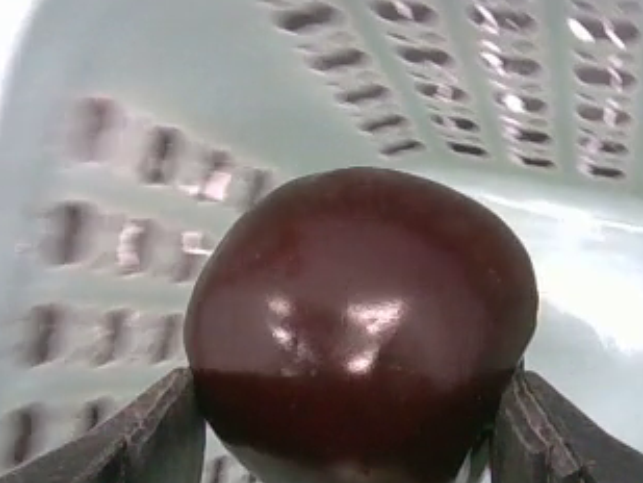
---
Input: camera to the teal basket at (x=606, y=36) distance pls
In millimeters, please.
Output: 165 millimeters.
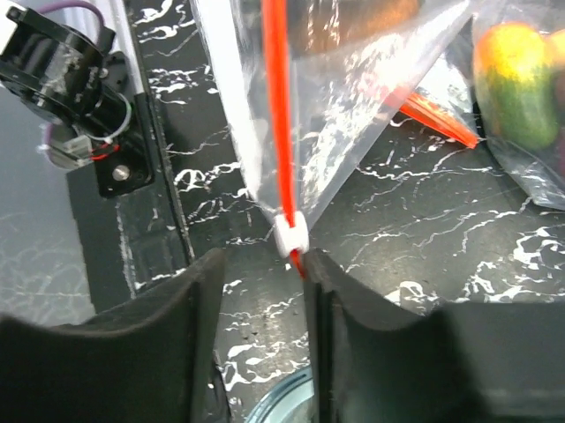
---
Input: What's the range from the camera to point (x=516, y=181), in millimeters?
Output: 330 millimeters.
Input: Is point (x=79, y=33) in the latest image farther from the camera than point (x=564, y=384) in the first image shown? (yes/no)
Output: Yes.
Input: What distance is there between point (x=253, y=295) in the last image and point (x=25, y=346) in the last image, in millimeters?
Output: 336 millimeters.
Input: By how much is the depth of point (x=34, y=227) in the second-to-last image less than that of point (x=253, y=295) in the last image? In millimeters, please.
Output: 197 millimeters.
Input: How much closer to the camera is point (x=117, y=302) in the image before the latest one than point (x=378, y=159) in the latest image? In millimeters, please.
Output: 180 millimeters.
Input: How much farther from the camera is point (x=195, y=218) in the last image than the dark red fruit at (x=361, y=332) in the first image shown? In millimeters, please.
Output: 267 millimeters.
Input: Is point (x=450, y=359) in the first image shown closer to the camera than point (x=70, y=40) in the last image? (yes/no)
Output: Yes.
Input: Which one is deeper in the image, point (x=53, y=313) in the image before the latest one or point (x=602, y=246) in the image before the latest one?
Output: Point (x=602, y=246) in the image before the latest one.
